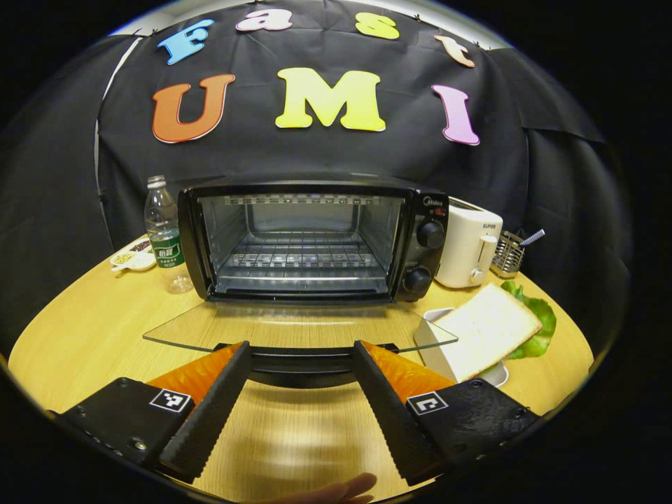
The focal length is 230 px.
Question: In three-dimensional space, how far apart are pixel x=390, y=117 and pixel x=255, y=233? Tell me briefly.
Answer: The distance is about 620 mm.

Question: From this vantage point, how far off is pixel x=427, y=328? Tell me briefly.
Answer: It's about 237 mm away.

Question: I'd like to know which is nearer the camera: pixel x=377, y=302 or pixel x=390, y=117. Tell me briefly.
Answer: It looks like pixel x=377, y=302 is nearer.

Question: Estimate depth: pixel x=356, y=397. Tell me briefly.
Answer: I'd say 181 mm.

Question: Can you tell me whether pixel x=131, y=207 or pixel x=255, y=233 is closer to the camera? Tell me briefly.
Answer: It looks like pixel x=255, y=233 is nearer.

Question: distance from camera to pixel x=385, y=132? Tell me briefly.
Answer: 629 mm, roughly.

